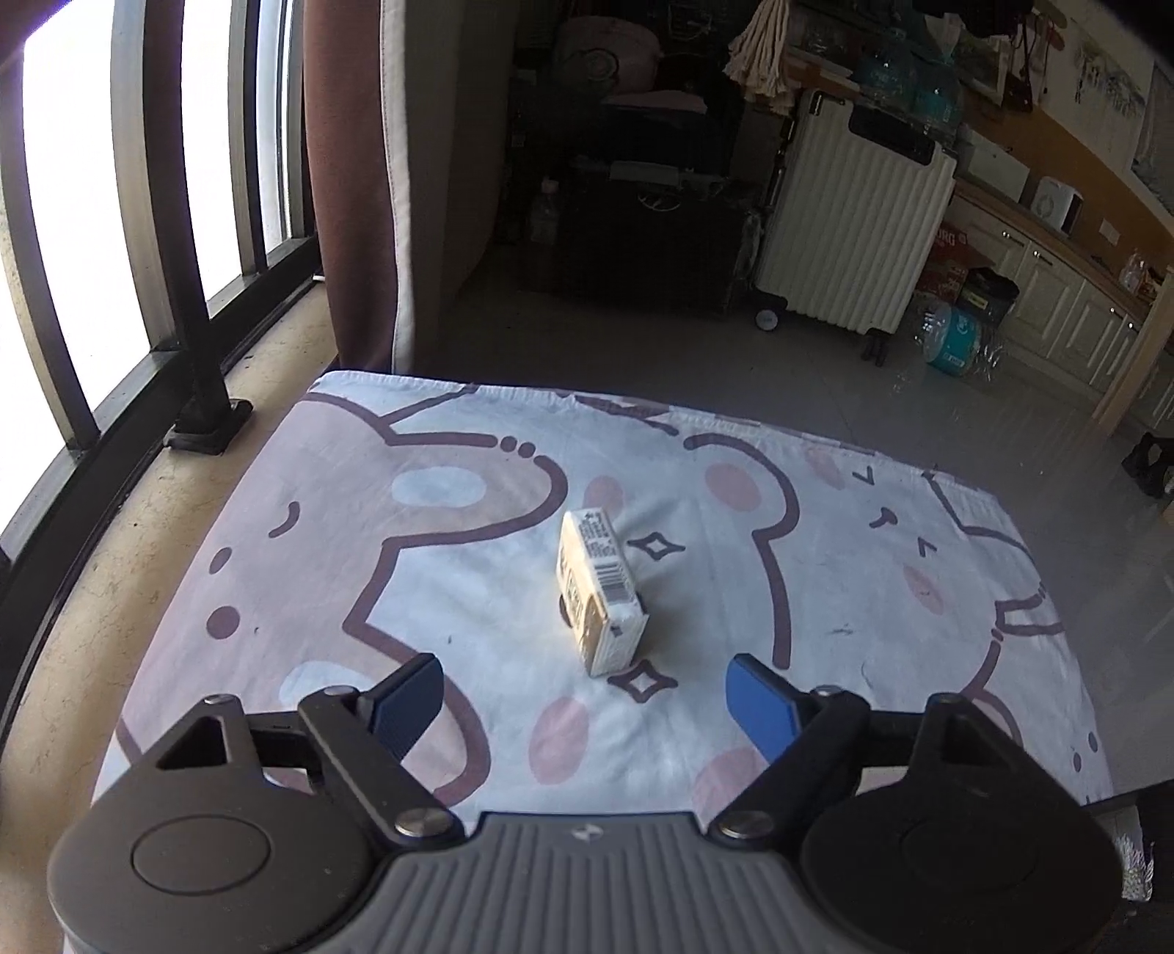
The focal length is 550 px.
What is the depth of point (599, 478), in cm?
38.9
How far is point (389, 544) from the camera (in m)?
0.327
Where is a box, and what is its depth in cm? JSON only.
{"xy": [599, 595], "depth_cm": 25.9}
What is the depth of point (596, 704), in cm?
27.5
